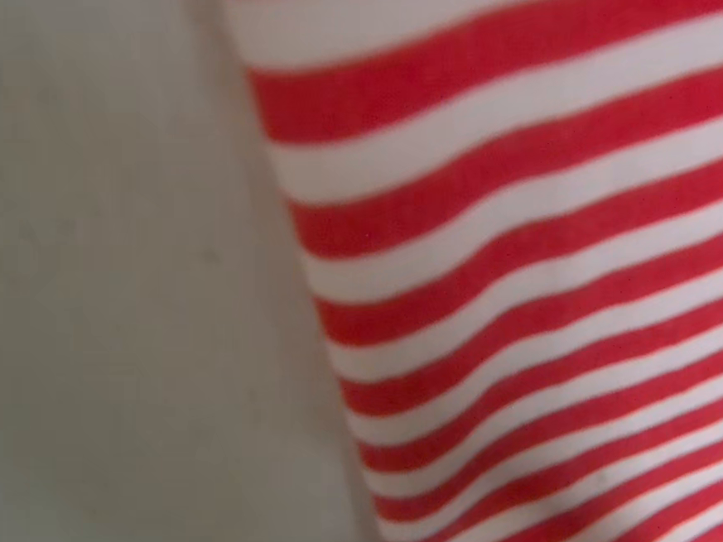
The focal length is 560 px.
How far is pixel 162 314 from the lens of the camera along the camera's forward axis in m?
0.060

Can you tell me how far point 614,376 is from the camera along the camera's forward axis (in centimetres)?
6.5

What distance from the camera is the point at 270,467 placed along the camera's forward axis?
7.2 cm

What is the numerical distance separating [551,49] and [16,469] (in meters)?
0.065

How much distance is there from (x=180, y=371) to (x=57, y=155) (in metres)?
0.022

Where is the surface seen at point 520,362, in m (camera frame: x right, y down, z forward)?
(0.018, 0.010, 0.062)

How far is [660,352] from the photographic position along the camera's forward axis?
63mm

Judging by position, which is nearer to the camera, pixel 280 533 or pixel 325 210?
pixel 325 210

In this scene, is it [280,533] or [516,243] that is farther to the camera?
[280,533]

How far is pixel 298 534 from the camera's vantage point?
7.9cm

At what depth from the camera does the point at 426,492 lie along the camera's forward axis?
68mm

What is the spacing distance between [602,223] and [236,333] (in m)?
0.039

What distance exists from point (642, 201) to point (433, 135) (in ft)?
0.076

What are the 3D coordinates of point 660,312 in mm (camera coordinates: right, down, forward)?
(35, 4, 60)

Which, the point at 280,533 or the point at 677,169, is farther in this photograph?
the point at 280,533

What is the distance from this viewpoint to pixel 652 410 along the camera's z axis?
0.068 m

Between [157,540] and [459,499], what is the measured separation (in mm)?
37

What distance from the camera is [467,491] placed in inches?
2.76

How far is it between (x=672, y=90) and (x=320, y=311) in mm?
39

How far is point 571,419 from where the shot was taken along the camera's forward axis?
0.068 m

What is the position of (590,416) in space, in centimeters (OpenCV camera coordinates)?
(3.0, 1.8, 6.8)
